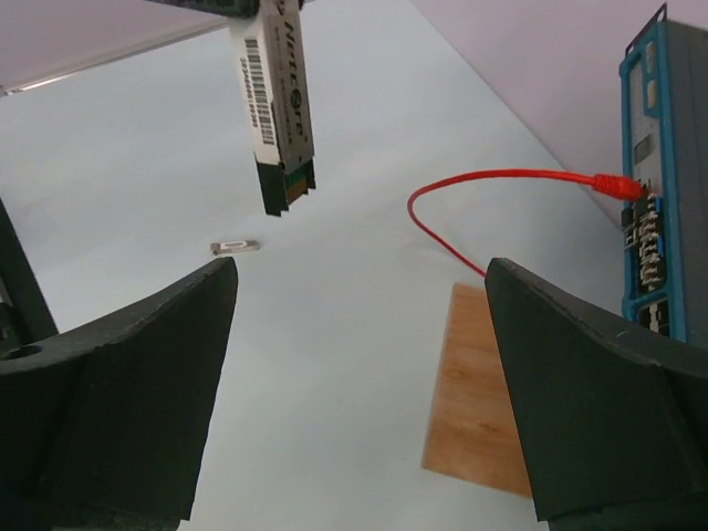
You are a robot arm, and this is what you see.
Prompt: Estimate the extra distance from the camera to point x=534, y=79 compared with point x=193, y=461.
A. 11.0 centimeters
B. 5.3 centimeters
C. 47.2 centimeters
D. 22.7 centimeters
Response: C.

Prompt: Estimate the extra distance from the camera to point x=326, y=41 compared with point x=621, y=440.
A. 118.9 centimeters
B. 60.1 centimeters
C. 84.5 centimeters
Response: B.

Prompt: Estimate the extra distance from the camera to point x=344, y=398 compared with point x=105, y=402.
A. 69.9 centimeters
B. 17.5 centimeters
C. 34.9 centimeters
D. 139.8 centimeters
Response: C.

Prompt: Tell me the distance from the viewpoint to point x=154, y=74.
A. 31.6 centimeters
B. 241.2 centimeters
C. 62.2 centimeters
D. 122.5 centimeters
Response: C.

